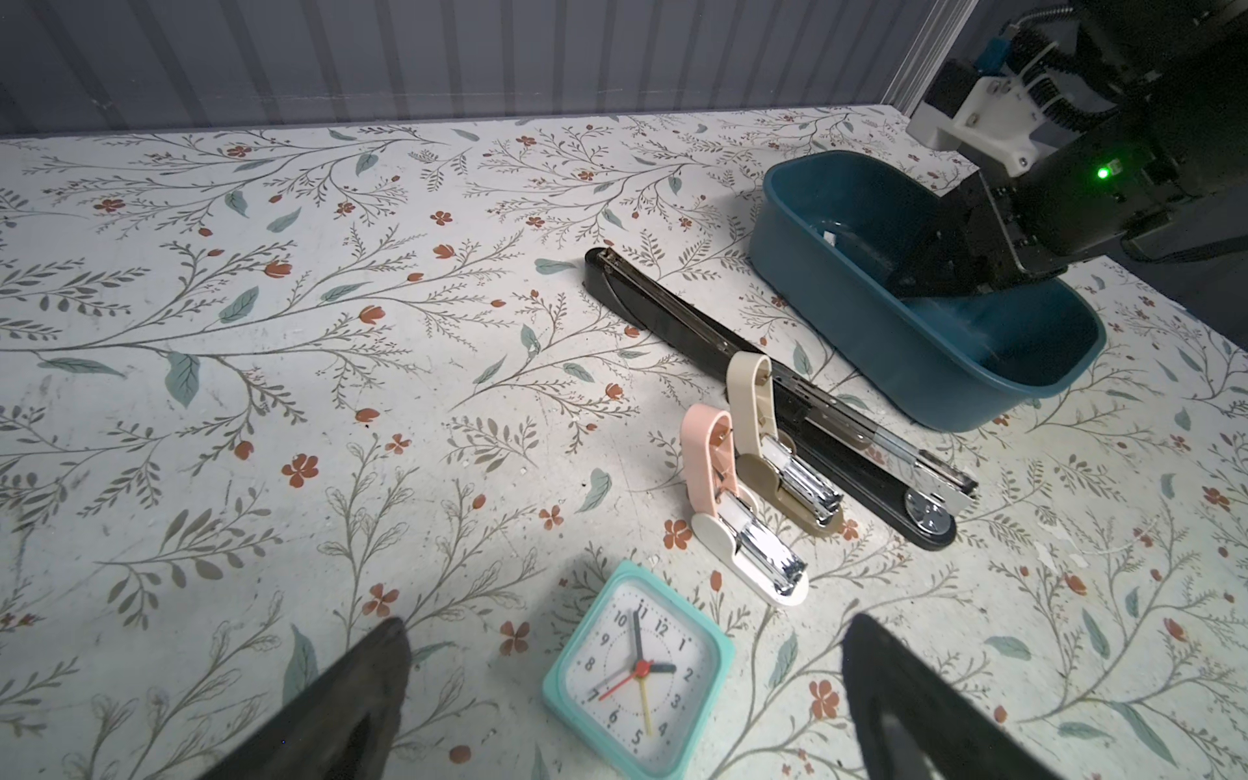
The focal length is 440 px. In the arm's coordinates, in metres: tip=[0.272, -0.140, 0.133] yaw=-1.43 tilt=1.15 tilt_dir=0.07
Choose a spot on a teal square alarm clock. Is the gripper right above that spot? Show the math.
Teal square alarm clock: at (637, 671)
Spot straight below the gripper: (584, 700)
Error right in the image ~ 0.020 m
Error up in the image ~ 0.008 m
Image right, in the arm's axes = (cos(yaw), sin(yaw)) = (cos(-1.43), sin(-1.43)) = (0.140, -0.990)
Image up, in the arm's axes = (-sin(yaw), cos(yaw)) = (0.990, 0.140)
Move = error right * image right + error up * image up = 0.020 * (0.140, -0.990) + 0.008 * (0.990, 0.140) = (0.011, -0.019) m
Goal = tip + move = (0.272, -0.140) + (0.011, -0.019) = (0.283, -0.159) m
Distance to move = sqrt(0.011**2 + (-0.019)**2) = 0.022 m
Lined up (within 0.02 m)? 0.022 >= 0.02, so no
